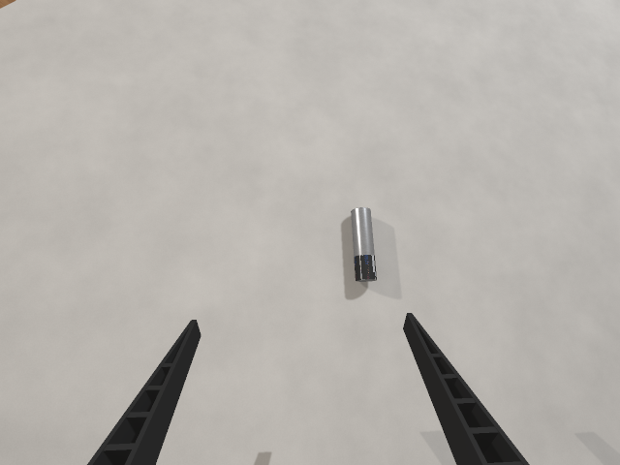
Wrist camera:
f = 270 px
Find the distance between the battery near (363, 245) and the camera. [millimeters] 232
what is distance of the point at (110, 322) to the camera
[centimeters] 20.9
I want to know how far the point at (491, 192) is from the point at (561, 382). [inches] 7.3
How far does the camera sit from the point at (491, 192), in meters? 0.285
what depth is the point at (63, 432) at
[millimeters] 187
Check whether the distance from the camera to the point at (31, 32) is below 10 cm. nope
